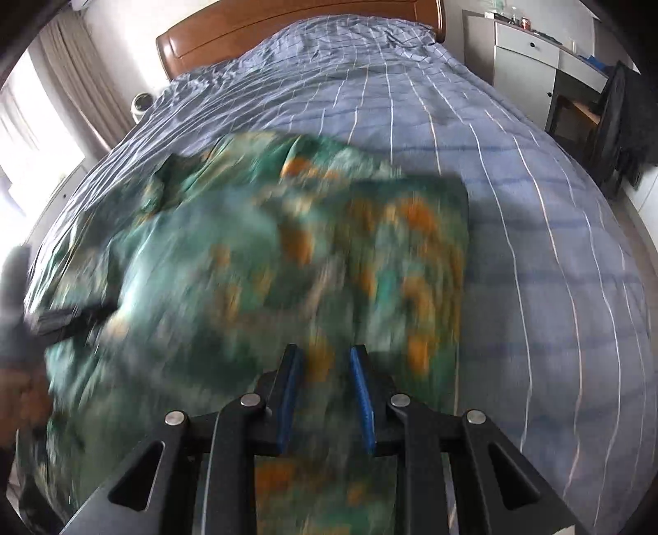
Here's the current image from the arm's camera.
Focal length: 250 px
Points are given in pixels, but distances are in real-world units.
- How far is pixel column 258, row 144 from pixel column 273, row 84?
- About 53.1 centimeters
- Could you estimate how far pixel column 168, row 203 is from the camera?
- About 26.2 centimeters
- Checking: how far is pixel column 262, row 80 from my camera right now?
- About 65.0 centimeters
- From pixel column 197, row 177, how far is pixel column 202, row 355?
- About 24.5 centimeters
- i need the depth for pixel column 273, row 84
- About 55.9 centimeters
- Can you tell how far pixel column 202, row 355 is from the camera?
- About 12.3 centimeters
